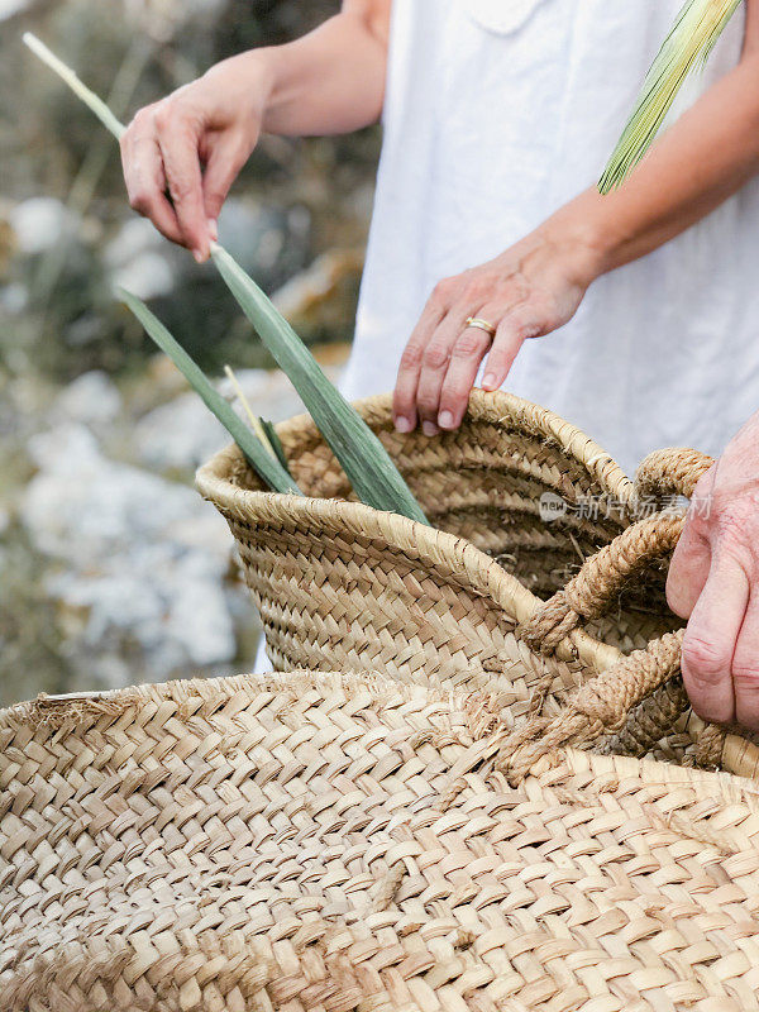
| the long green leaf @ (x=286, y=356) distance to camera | 1042 mm. |
